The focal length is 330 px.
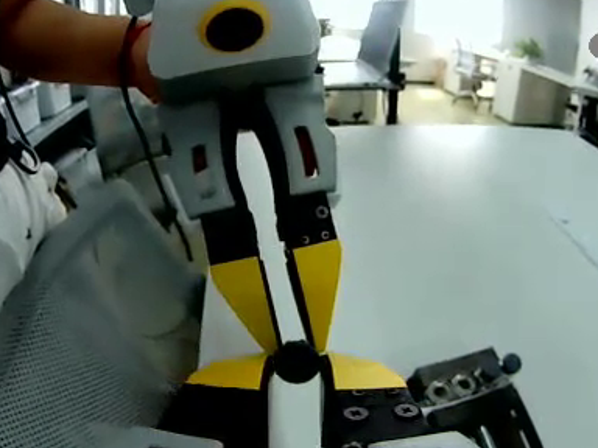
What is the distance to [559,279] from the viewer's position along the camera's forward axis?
0.361 meters

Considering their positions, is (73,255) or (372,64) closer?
(73,255)

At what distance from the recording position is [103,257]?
0.289 meters

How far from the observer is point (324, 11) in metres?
3.766

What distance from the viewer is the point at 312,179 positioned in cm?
14.6

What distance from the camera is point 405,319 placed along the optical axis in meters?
0.340

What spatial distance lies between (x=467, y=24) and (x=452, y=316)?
17.001 feet

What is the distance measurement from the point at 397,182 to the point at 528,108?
141.02 inches

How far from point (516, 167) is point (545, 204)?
15.9 centimetres

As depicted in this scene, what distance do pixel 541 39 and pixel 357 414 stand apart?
20.199 ft

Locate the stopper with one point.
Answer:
(296, 364)

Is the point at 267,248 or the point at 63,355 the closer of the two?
the point at 63,355

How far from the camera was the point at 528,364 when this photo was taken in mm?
269

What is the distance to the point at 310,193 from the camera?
14.5cm

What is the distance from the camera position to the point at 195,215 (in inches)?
5.40

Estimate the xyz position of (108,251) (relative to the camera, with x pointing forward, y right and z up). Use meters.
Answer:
(0.294, -0.192, -0.031)

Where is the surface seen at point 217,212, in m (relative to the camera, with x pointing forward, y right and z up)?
(0.138, -0.035, 0.005)
